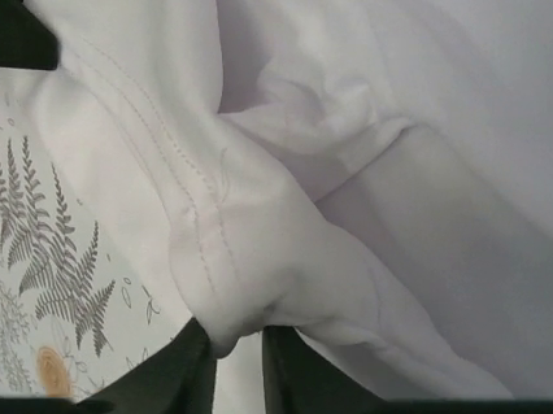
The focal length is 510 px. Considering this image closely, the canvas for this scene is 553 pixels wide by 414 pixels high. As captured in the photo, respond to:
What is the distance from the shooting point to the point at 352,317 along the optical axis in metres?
0.120

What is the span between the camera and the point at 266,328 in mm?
126

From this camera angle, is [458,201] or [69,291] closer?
[458,201]

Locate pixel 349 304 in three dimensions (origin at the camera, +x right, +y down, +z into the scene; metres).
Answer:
(0.017, 0.023, 0.120)

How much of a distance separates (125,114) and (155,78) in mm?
17

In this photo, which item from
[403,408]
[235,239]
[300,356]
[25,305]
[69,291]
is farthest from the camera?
[25,305]

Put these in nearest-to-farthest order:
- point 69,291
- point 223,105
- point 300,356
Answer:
point 300,356 < point 223,105 < point 69,291

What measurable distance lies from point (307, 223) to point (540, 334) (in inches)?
2.31

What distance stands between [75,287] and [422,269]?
0.602 ft

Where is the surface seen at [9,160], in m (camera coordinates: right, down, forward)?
(-0.148, -0.026, 0.275)

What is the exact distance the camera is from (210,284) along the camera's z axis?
11.8cm

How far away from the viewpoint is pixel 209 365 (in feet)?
0.397

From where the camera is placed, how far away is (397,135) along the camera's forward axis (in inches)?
5.08

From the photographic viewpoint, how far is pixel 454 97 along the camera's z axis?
0.390 feet

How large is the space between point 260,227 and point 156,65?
59mm

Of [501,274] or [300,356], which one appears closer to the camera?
[300,356]

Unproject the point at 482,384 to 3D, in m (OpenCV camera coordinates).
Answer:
(0.050, 0.043, 0.123)

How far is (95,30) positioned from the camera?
6.28 inches

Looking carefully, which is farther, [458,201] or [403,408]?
[458,201]

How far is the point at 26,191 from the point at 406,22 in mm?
222

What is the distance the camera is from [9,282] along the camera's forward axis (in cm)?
30.3

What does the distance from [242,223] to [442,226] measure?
0.050 metres

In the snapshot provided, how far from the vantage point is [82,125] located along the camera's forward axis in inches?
7.49
